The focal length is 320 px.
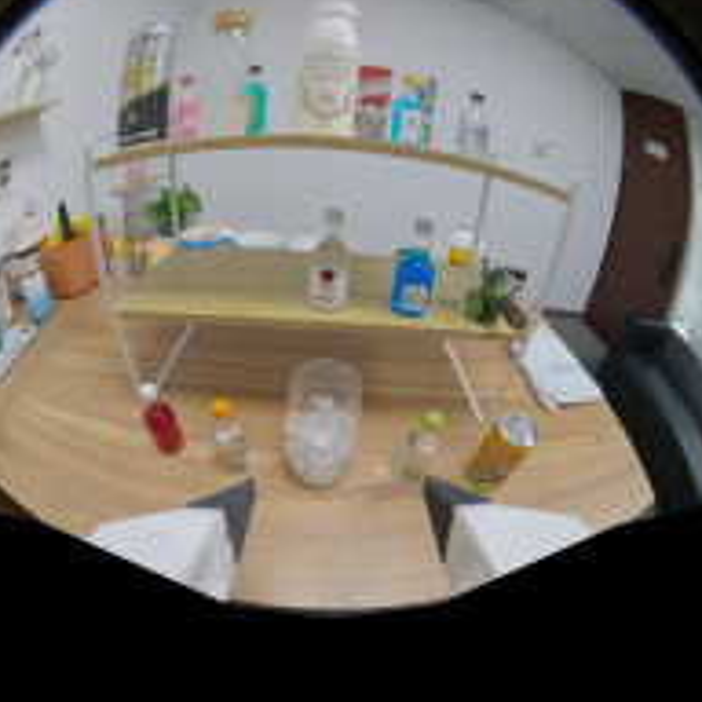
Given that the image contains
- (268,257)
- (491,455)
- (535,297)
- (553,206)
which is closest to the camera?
(491,455)

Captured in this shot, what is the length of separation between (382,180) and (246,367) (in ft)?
5.87

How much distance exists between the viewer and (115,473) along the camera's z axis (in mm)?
281

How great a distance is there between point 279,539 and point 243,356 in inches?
11.81

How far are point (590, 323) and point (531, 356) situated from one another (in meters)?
2.72

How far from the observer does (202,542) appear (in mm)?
71

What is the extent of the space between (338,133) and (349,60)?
0.234 ft

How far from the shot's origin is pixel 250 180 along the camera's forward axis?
175.8cm

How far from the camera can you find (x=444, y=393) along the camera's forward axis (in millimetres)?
475

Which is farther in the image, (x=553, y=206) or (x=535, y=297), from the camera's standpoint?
(x=535, y=297)

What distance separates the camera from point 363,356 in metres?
0.53

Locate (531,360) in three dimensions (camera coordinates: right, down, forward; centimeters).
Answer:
(34.4, 2.2, 53.9)

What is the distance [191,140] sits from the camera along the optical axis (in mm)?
190

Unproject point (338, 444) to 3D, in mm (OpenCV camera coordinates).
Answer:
(-11, 84, 278)

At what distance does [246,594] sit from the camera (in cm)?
21.7

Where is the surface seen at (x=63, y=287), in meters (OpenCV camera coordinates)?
(-0.716, -0.147, 0.539)

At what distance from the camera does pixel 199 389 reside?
16.50 inches

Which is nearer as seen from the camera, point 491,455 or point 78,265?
point 491,455

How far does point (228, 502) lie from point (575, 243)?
2.96m

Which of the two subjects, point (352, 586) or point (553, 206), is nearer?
point (352, 586)

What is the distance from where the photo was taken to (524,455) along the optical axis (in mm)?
293

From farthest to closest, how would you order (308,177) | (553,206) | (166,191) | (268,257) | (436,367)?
(553,206) > (308,177) > (166,191) > (436,367) > (268,257)

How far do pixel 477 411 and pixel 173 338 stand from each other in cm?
51.6
